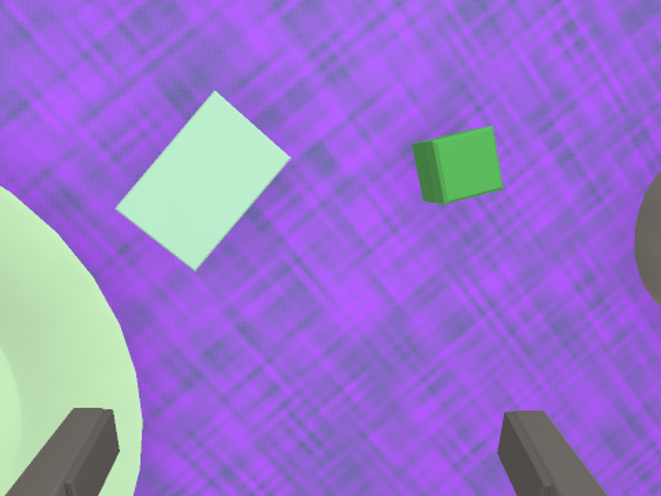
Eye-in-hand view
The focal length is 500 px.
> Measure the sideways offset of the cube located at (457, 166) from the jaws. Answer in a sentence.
For the fingers to line up with the cube located at (457, 166), the hand should shift 2.2 inches to the right.
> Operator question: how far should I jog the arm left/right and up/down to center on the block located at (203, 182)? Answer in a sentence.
You point straight at the block located at (203, 182) after moving 1.4 inches to the left and 1.4 inches up.
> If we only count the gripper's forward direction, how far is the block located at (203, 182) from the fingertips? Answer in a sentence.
Depth-wise, along the approach, the block located at (203, 182) lies in front of the fingers by 3.2 inches.
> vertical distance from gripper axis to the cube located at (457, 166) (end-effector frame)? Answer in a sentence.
In the eye-in-hand camera, the up/down gap between the gripper's aim and the cube located at (457, 166) is 1.5 inches up.
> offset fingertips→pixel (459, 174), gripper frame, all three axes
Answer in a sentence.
To bring the fingertips to pixel (459, 174), the gripper must move 2.2 inches to the right, 1.4 inches up and 3.8 inches forward.
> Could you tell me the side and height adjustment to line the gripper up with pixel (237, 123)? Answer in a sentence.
In its own frame, the gripper should go toward pixel (237, 123) by 1.0 inches to the left and 2.2 inches up.
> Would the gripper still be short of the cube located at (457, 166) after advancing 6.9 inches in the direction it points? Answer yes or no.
no
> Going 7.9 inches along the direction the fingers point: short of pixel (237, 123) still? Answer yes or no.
no
